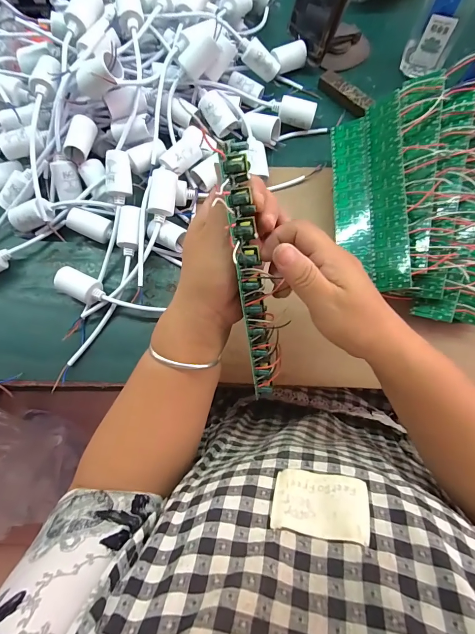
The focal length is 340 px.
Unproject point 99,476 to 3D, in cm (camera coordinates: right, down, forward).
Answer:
(-11.7, 13.5, 28.8)

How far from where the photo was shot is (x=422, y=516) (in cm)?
20.3

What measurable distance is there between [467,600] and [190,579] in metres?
0.138

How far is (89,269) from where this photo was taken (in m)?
0.395

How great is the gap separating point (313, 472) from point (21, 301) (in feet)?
1.176

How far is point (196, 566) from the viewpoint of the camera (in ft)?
0.601

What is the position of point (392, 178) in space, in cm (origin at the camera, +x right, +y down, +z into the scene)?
(15.2, -13.6, 32.7)

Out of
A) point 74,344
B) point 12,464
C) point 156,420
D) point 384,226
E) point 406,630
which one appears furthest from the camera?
point 12,464

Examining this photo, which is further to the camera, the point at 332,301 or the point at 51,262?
the point at 51,262

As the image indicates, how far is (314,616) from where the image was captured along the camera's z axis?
17.3 cm

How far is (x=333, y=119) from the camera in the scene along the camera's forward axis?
0.424 meters

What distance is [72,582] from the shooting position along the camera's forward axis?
7.65 inches

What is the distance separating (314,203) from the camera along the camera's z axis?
40.7 cm

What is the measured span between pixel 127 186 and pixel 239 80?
0.661ft

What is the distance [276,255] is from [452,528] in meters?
0.197

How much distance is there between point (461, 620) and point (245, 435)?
215mm

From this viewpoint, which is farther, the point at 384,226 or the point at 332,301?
the point at 384,226

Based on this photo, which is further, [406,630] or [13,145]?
[13,145]

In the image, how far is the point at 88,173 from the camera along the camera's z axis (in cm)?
38.6

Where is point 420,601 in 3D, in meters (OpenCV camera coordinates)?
(0.092, 0.143, 0.170)

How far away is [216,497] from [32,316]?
0.979 ft

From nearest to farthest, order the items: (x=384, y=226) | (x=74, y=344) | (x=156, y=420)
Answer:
(x=156, y=420)
(x=384, y=226)
(x=74, y=344)

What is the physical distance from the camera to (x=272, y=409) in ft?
1.418
